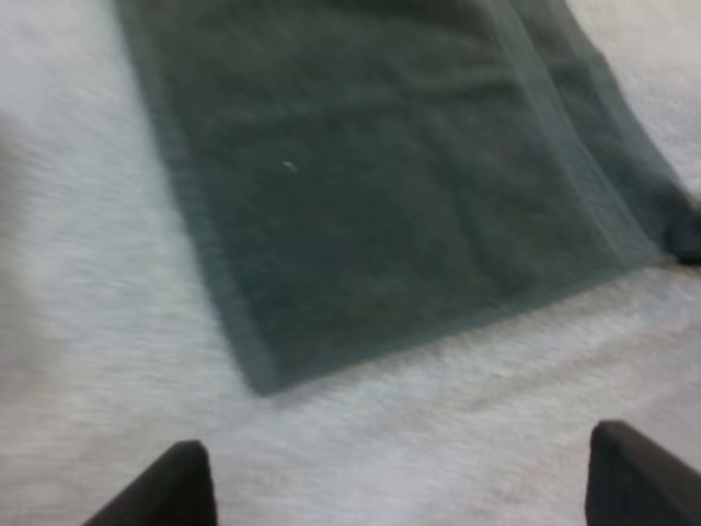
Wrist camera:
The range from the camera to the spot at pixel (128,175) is 0.298 m.
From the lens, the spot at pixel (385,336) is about 0.305 m away.
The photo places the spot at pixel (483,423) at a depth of 0.305 m.
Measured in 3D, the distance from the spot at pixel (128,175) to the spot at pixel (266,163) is 0.062 m.
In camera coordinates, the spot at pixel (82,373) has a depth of 0.262 m.
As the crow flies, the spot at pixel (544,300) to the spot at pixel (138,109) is 0.217 m.
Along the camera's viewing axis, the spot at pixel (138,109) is 0.312 m out.
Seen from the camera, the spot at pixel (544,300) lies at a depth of 0.338 m.
